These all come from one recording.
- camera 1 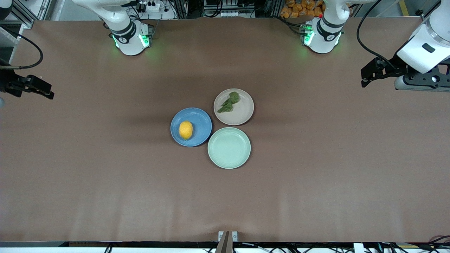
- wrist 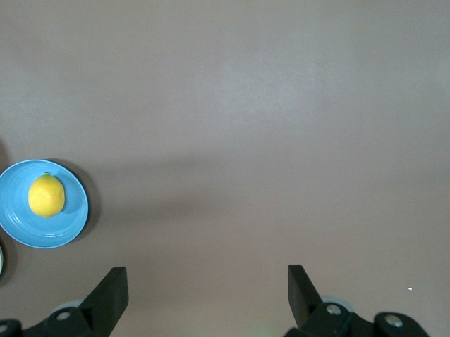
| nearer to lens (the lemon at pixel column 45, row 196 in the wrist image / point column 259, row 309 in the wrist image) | the lemon at pixel column 45, row 196 in the wrist image |
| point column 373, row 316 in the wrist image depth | 67.1 cm |
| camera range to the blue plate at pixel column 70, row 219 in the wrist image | 60.0 cm |
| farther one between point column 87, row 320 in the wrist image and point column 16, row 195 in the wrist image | point column 16, row 195 in the wrist image |
